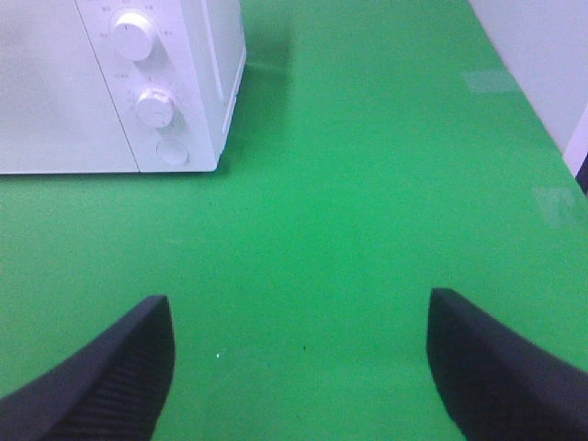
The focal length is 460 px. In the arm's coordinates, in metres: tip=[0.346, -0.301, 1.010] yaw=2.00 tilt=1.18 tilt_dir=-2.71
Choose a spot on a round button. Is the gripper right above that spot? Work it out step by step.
Round button: at (133, 34)
Going straight down, the gripper lands: below the picture
Gap right in the picture ~ -0.136 m
Gap up in the picture ~ 0.334 m
Picture right, in the arm's axes = (cos(yaw), sin(yaw)) = (cos(2.00), sin(2.00)) = (-0.416, 0.909)
Picture up, in the arm's axes = (-sin(yaw), cos(yaw)) = (-0.909, -0.416)
Move = gap right * picture right + gap up * picture up = -0.136 * (-0.416, 0.909) + 0.334 * (-0.909, -0.416) = (-0.247, -0.263) m
Goal = tip + move = (0.346, -0.301) + (-0.247, -0.263) = (0.099, -0.564) m
Distance to move = sqrt((-0.247)**2 + (-0.263)**2) = 0.361 m
Lined up (within 0.02 m)? 0.361 >= 0.02, so no
